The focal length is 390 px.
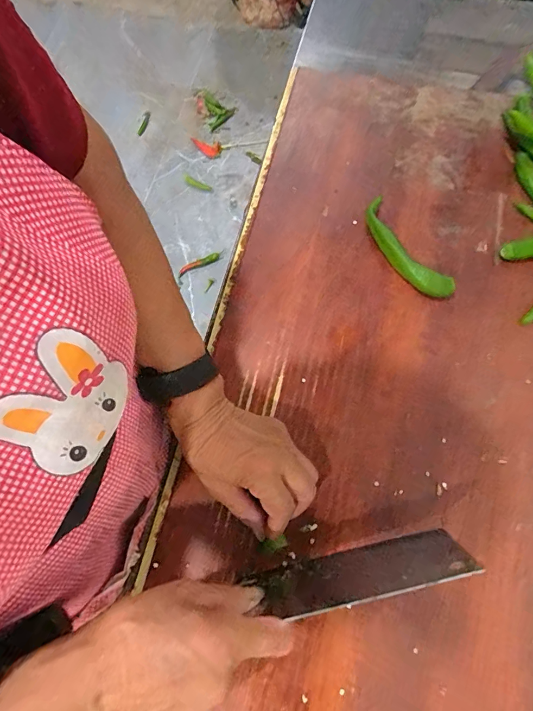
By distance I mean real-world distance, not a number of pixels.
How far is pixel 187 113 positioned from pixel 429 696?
165.3 cm

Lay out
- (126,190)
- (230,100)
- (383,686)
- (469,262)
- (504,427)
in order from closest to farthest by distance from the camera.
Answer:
(126,190) → (383,686) → (504,427) → (469,262) → (230,100)

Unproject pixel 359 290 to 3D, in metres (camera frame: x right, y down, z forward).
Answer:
(0.098, -0.069, 0.410)

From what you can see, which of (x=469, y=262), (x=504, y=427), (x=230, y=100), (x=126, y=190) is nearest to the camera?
(x=126, y=190)

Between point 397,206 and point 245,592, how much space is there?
412mm

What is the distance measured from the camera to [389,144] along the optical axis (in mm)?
471

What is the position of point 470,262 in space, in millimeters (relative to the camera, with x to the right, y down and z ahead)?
(221, -101, 420)

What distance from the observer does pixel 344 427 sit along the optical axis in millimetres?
369

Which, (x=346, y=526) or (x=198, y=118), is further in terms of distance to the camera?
(x=198, y=118)

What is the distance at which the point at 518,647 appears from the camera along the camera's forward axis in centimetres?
31.2

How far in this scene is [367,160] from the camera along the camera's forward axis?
0.46 meters

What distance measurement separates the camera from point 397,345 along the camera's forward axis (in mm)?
391

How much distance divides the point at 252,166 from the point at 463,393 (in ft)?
3.95

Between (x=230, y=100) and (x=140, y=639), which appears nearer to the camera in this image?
(x=140, y=639)

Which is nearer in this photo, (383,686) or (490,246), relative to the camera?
(383,686)

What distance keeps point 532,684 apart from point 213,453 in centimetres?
30.9

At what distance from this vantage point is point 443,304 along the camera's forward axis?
1.323 ft

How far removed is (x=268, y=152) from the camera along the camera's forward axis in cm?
46.6

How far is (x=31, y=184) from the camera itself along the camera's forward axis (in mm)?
177

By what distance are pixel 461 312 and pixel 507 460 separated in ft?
0.49

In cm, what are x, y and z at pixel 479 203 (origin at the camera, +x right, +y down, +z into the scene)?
(24.1, -17.2, 44.0)

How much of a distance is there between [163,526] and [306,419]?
0.16 m

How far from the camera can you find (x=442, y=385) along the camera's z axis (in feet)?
1.25
